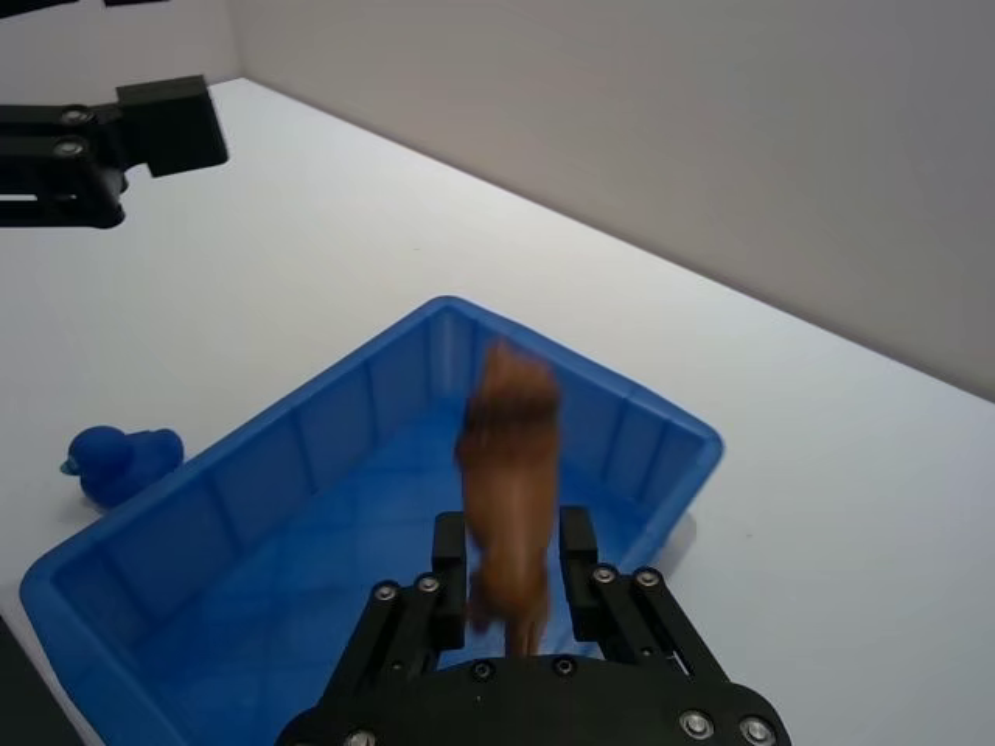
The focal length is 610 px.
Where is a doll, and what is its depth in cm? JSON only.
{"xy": [512, 468], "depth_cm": 16.3}
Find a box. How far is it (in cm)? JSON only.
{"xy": [684, 437], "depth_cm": 29.5}
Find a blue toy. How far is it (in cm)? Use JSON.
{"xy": [117, 460], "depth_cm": 31.1}
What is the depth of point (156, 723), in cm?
18.6
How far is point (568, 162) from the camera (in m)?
0.56
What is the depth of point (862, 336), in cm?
46.8
